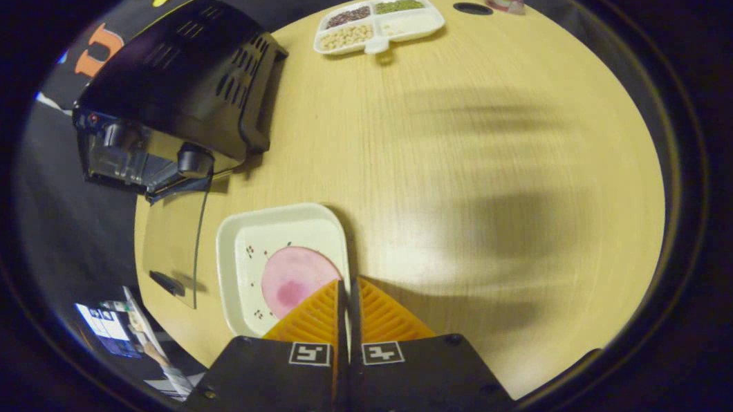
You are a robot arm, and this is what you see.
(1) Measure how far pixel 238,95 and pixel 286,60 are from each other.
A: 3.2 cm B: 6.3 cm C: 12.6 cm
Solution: C
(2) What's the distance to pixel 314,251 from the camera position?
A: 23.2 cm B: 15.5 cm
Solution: B
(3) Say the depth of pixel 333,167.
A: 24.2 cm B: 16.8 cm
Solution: B
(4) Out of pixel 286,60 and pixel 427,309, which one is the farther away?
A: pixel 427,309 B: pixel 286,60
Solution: B
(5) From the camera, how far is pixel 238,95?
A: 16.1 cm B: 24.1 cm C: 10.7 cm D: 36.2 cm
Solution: A
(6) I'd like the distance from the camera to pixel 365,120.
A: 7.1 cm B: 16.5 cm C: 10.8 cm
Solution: B
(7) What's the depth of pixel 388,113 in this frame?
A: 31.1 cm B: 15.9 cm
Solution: B
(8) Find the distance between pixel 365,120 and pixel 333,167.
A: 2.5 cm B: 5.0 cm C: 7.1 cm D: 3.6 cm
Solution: B
